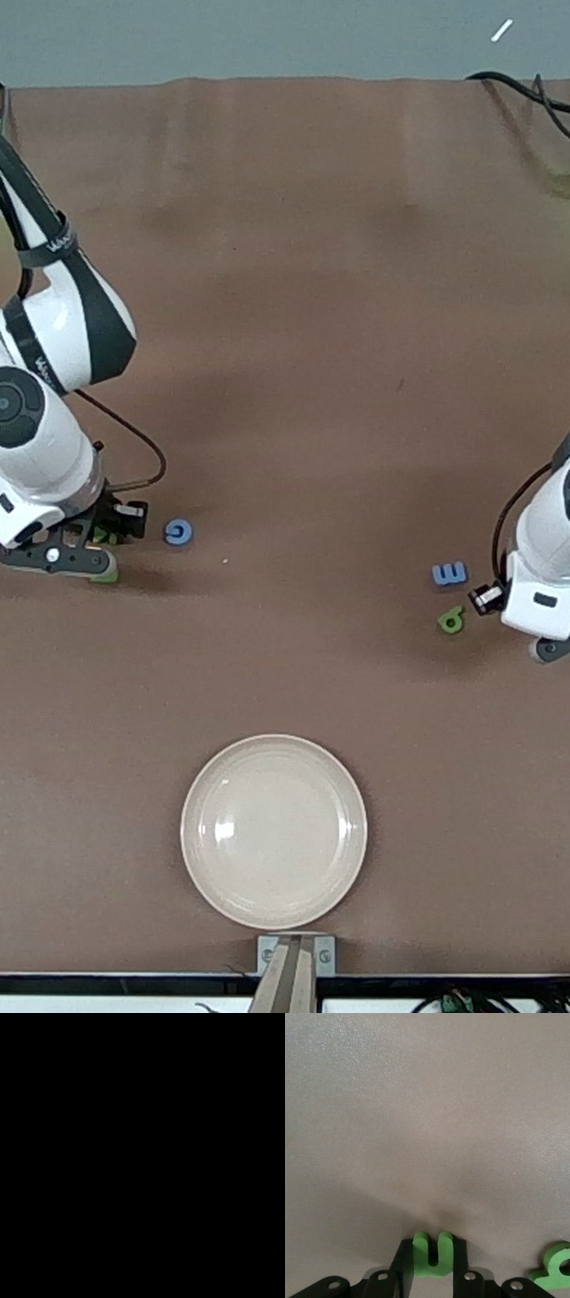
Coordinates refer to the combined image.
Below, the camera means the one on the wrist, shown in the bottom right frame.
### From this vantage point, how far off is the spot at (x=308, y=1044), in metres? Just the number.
0.145

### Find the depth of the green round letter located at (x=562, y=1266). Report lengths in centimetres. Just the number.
15.0

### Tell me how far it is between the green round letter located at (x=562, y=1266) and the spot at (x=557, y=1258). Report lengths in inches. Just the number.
0.5

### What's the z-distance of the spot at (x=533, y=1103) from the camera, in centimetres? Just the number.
13.9

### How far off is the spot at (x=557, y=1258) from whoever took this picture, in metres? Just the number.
0.142

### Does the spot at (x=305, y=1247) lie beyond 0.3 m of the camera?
nope

